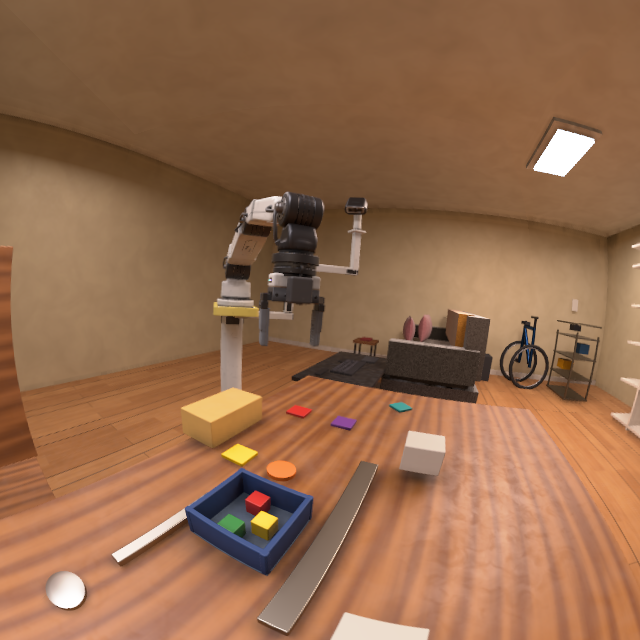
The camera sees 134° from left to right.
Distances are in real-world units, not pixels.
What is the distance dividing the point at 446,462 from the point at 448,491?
9.6cm

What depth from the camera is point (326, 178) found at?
3.492 meters

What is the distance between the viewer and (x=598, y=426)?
171.9 cm

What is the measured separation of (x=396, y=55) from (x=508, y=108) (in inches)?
39.01

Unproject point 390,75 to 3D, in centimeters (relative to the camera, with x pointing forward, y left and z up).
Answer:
(134.5, -49.7, 172.2)

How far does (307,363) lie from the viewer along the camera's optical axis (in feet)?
13.489

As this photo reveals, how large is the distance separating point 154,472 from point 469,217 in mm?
5007

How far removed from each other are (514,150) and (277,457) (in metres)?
3.089

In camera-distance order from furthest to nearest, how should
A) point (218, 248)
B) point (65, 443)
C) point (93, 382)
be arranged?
point (218, 248), point (93, 382), point (65, 443)

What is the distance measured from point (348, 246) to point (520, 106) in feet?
12.429

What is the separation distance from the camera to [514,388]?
10.500ft

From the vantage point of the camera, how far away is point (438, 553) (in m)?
0.237

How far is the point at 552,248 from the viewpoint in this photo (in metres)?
3.394

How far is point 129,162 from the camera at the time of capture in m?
2.341

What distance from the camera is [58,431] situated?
123.9cm

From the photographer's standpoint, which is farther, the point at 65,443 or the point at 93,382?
the point at 93,382

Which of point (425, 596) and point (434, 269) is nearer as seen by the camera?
point (425, 596)

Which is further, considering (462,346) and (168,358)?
(168,358)

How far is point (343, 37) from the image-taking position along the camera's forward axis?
40.50 inches

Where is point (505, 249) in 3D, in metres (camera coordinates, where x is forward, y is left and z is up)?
(3.769, -3.108, 1.181)

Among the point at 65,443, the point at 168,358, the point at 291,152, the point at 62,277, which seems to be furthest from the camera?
the point at 168,358

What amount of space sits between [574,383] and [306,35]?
5832 mm

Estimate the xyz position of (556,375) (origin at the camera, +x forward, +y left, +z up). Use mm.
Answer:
(3478, -4137, -971)
